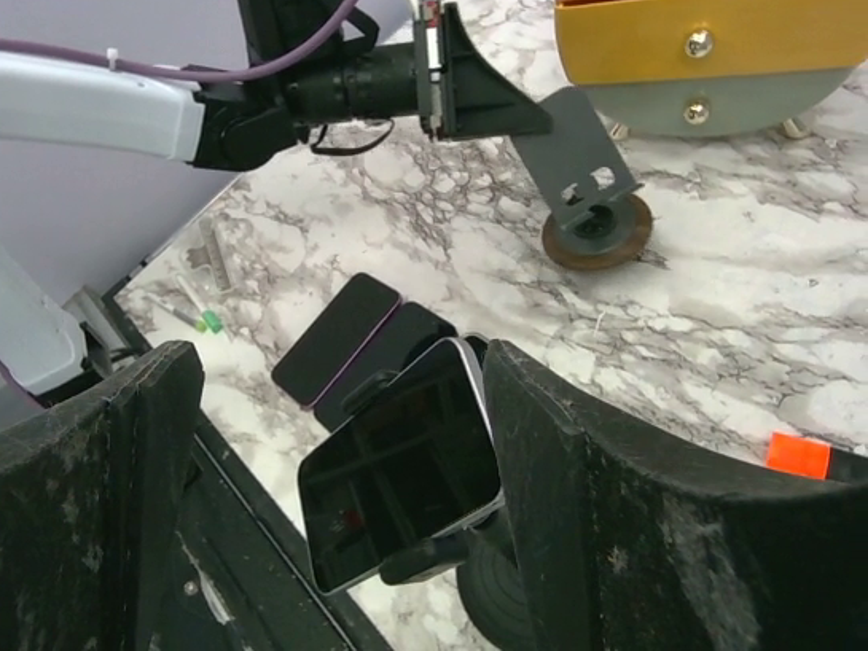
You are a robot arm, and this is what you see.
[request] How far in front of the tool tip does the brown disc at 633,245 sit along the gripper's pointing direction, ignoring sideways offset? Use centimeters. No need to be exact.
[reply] 27 centimeters
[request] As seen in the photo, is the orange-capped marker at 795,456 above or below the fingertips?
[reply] Below
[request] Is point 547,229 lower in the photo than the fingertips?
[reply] No
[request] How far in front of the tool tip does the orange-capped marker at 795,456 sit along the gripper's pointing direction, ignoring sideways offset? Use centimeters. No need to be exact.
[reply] 9 centimeters
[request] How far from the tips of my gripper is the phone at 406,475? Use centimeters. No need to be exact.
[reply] 14 centimeters
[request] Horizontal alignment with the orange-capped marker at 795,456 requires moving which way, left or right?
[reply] Right
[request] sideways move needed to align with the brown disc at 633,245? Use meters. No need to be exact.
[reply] Right 0.23 meters
